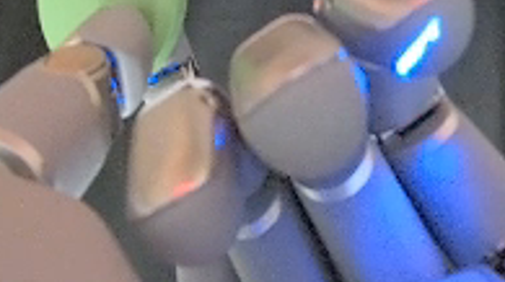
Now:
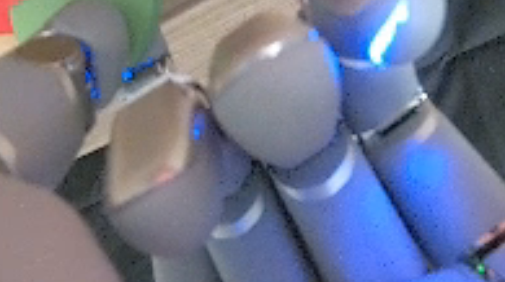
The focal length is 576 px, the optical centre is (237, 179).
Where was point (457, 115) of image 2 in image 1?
out of view
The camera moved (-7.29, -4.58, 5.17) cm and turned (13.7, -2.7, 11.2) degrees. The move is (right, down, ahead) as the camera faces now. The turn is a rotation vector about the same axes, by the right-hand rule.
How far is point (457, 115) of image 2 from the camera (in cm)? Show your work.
Same point in image 1: out of view, so can't triangulate
Depth ~ 48.3 cm
